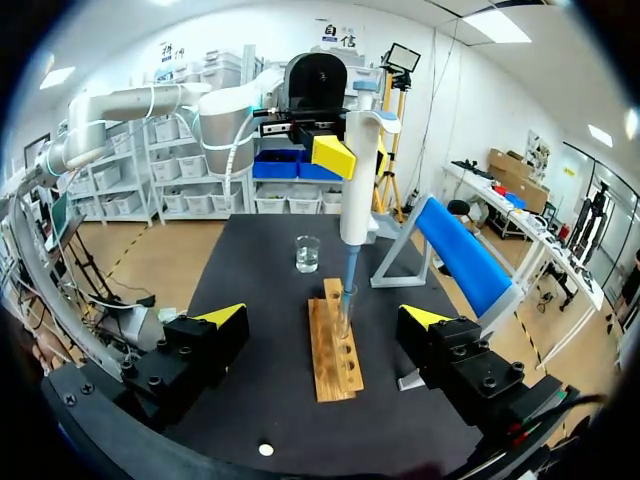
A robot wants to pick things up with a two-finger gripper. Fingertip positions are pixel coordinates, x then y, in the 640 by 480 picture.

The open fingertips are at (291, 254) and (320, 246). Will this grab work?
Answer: Yes

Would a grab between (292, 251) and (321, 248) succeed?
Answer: Yes

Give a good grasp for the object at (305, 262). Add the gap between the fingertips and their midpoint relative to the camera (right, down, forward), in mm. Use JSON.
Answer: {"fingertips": [[292, 252], [322, 252]], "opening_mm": 81, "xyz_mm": [-45, 50, 563]}

